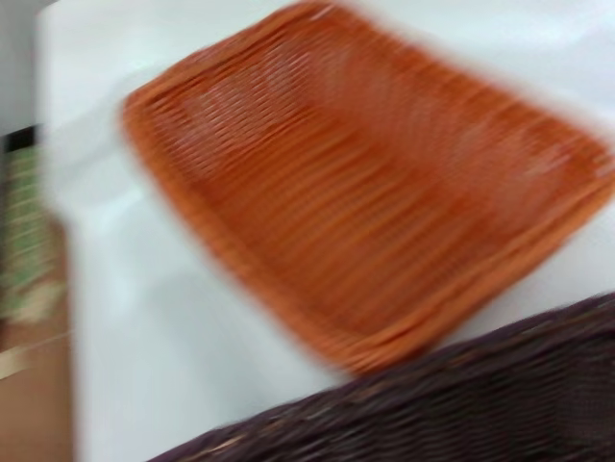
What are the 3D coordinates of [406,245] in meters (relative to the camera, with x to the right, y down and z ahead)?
(0.067, 0.010, 0.422)

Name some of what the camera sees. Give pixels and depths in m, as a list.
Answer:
- orange basket [365, 192]: 0.464 m

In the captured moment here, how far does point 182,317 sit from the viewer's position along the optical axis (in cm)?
42.1

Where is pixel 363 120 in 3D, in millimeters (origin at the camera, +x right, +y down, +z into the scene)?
(43, -96, 503)

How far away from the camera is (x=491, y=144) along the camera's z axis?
16.13 inches

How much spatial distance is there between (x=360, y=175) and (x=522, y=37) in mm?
208

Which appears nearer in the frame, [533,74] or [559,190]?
[559,190]

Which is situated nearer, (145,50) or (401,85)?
(401,85)

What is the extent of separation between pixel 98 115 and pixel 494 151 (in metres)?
0.395

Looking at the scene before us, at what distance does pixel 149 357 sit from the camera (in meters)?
0.406

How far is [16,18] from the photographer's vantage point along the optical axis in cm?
86.2

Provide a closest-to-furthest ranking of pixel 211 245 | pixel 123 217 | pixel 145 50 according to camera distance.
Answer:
pixel 211 245
pixel 123 217
pixel 145 50

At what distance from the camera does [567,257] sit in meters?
0.383

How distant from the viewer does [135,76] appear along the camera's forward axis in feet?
2.051

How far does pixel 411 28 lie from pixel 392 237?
10.05 inches

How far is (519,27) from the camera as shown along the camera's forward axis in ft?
1.784

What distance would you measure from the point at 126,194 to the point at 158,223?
0.053 m

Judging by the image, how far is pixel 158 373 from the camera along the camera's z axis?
1.302 ft
